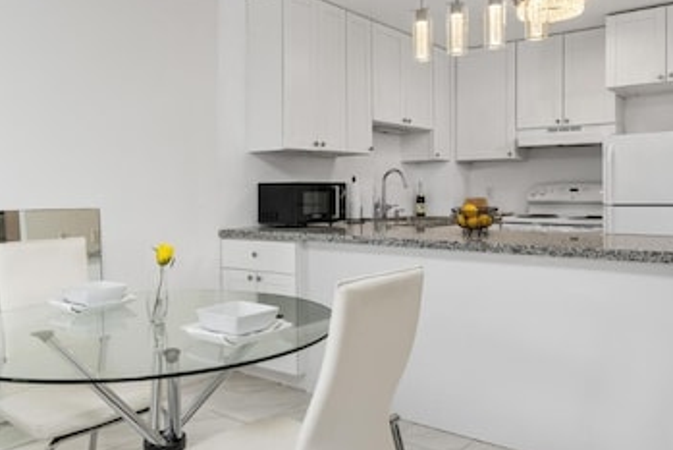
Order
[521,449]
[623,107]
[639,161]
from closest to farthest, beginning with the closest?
1. [521,449]
2. [639,161]
3. [623,107]

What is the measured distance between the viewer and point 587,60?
15.1 feet

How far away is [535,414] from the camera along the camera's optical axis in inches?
103

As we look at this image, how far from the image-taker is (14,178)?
282 centimetres

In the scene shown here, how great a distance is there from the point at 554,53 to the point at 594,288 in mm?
2920

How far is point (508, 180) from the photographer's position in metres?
5.50

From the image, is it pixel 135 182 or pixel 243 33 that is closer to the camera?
pixel 135 182

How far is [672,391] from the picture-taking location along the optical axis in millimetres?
2268

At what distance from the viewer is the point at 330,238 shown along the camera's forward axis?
10.5 feet

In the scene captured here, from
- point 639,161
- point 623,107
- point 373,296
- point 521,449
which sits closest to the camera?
point 373,296

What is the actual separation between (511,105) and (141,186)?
3.17m

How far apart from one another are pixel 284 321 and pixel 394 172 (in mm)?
3572

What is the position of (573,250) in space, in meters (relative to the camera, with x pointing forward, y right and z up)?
(2.39, 0.95, -0.10)

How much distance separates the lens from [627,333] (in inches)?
92.4

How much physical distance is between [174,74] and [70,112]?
0.70 meters

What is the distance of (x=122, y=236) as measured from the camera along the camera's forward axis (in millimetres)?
3250

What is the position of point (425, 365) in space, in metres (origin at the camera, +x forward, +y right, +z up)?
(2.96, 0.44, -0.70)

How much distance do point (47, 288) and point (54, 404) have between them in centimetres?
64

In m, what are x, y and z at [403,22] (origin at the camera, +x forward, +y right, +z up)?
(4.52, 0.51, 1.52)

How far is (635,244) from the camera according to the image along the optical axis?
2428 millimetres

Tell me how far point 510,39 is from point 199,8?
258cm

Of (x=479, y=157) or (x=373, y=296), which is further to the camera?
(x=479, y=157)

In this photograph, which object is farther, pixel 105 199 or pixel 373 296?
pixel 105 199
